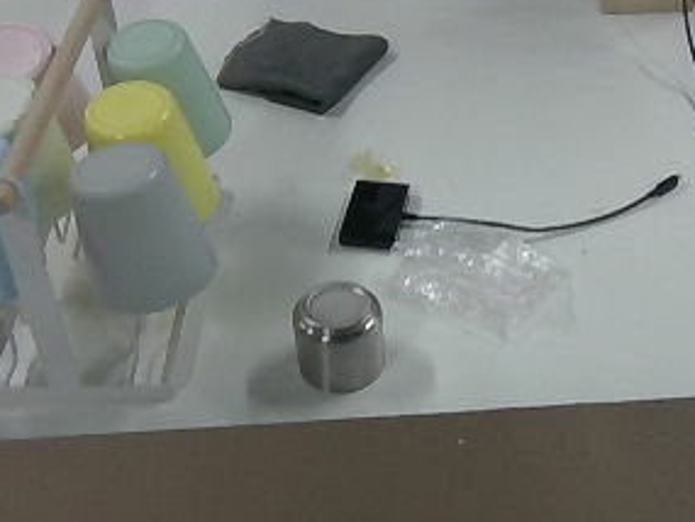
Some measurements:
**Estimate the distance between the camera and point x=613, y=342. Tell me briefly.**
Around 30.0 in.

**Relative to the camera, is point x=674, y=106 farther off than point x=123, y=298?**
yes

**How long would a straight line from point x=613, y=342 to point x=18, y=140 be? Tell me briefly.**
approx 15.6 in

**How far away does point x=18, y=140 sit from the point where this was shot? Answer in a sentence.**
Its depth is about 25.8 in.

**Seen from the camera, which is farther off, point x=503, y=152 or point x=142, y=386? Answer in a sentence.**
The farther one is point x=503, y=152.

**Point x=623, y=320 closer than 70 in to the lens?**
yes

